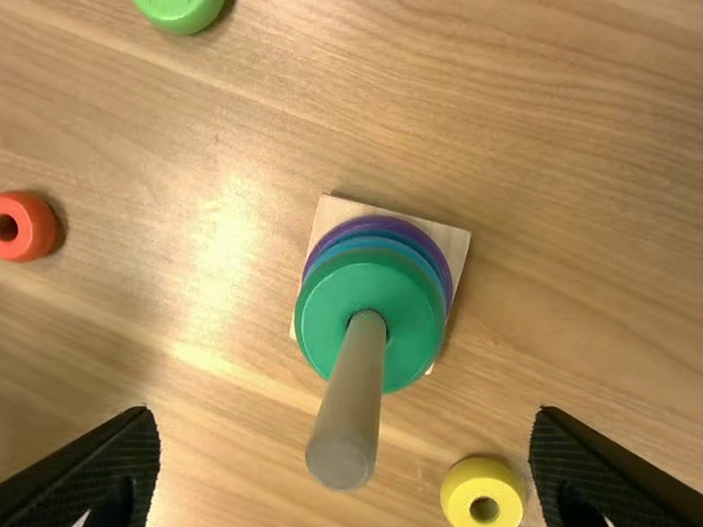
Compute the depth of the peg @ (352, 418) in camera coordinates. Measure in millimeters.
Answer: Around 94 mm
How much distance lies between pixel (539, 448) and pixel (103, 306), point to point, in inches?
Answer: Around 11 in
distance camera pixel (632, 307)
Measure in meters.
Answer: Around 0.26 m
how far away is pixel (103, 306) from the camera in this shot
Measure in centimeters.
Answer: Around 29 cm
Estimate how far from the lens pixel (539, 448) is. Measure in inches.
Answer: Around 4 in
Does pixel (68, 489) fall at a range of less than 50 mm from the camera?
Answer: No
